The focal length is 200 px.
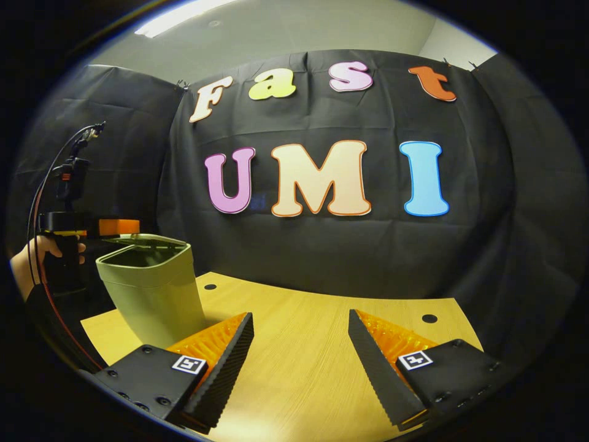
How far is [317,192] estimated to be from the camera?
70.0cm

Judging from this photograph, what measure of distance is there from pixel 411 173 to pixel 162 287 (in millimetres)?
803

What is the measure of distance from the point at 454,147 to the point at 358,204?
488mm

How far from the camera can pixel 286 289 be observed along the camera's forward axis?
748mm

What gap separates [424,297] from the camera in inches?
23.12

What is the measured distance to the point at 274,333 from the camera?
0.470m

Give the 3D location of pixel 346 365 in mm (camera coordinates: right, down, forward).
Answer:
(121, 387, 328)

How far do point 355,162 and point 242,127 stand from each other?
1.775ft

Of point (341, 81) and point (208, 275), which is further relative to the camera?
point (208, 275)

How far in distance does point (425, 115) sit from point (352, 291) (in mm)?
860

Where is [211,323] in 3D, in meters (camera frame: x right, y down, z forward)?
(-0.259, 0.356, 0.485)

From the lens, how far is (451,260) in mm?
541

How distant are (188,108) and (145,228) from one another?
2.836 ft

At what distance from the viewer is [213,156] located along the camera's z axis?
0.841 metres

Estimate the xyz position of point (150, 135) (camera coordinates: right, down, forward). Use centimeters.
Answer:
(-83.4, -56.7, 79.1)

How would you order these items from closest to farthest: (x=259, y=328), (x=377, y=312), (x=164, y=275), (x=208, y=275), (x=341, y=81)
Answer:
(x=164, y=275)
(x=259, y=328)
(x=377, y=312)
(x=341, y=81)
(x=208, y=275)

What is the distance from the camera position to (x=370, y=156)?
62.5 centimetres

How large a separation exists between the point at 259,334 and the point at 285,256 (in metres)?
0.378

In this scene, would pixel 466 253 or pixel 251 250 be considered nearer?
pixel 466 253

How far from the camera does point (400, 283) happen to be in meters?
0.619

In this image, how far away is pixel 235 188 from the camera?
2.674 ft

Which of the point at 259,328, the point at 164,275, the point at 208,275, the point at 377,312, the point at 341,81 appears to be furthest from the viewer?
the point at 208,275

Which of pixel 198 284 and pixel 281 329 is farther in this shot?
pixel 198 284
